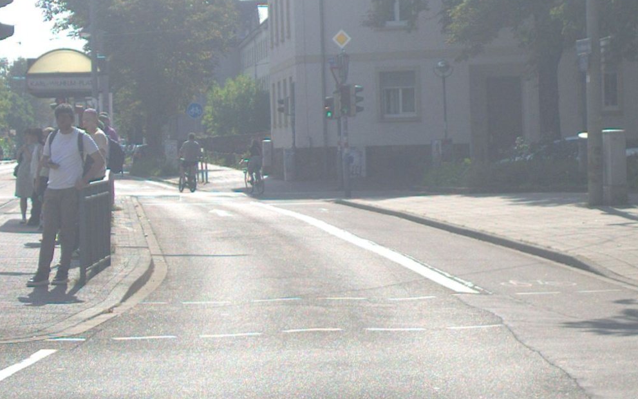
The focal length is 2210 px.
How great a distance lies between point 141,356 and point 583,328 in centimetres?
402

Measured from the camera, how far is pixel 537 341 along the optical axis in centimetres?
1642

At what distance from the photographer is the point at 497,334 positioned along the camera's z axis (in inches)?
680

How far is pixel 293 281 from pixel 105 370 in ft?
29.7

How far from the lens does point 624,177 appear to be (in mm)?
40081

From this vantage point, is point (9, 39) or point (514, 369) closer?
point (514, 369)

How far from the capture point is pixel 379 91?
239 feet

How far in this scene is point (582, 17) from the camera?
44.8 metres

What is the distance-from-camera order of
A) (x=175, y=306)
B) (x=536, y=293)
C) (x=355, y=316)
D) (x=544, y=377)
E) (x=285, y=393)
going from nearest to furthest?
(x=285, y=393) → (x=544, y=377) → (x=355, y=316) → (x=175, y=306) → (x=536, y=293)

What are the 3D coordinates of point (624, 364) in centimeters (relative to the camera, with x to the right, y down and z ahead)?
(201, 108, 1463)

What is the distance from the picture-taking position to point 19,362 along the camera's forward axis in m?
15.0

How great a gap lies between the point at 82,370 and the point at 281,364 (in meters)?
1.33

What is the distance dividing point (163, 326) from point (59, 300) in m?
2.48

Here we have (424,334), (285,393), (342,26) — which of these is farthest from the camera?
(342,26)

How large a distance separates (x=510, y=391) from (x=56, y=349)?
13.6ft

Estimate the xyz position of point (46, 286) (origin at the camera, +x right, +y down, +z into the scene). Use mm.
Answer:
(-2677, 849, 21594)

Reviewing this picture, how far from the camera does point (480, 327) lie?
17966mm

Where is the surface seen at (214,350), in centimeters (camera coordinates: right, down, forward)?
(-75, 107, 1576)

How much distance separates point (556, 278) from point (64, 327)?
8.10 metres

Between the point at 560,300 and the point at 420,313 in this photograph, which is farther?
the point at 560,300

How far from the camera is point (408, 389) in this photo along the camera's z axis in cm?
1332

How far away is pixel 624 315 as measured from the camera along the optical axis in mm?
19534
